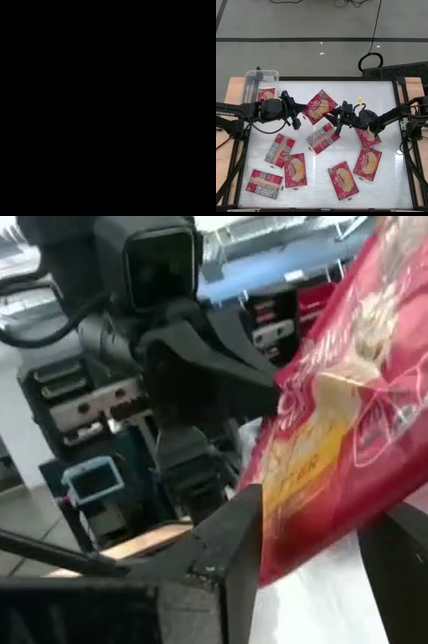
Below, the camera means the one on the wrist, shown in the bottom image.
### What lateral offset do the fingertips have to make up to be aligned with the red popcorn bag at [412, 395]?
right: 1.8 cm

